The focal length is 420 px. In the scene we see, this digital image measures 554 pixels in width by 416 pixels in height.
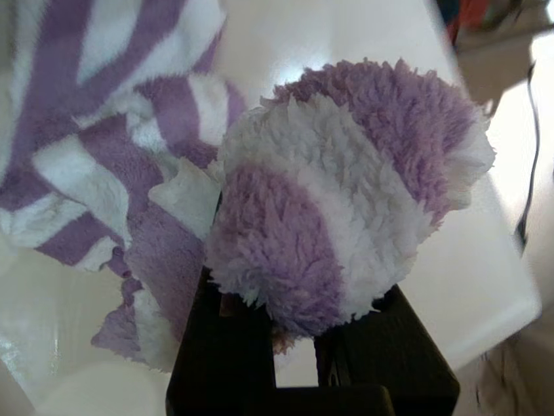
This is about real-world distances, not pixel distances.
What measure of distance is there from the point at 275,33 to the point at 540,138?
1221mm

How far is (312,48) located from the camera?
273mm

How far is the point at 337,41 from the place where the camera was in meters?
0.277

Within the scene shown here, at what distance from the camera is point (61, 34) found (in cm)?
22.0

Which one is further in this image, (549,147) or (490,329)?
(549,147)

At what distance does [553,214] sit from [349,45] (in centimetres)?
124.4

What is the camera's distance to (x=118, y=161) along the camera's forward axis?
0.202 meters

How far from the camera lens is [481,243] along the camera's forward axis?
0.323 m

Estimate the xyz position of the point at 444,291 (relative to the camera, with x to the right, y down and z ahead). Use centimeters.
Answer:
(12.4, 6.2, 32.1)

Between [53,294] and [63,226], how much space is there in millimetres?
54

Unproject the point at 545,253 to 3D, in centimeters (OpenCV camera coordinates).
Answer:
(78.0, 13.2, 127.2)

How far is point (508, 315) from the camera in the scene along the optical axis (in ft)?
1.097

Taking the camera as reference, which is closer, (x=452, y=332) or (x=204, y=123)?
(x=204, y=123)

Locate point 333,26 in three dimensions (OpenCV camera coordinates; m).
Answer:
(0.036, -0.118, 0.275)

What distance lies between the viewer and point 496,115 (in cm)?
119.0

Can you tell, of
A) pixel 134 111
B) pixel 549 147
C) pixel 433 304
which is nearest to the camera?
pixel 134 111

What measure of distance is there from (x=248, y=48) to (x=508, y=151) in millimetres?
1158

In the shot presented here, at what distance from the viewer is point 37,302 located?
249 mm

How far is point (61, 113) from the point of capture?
0.743 ft

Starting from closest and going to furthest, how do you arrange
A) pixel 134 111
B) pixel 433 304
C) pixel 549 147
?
pixel 134 111 < pixel 433 304 < pixel 549 147

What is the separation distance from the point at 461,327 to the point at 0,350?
0.318 m

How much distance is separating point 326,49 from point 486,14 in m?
1.098

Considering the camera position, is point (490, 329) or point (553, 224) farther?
point (553, 224)
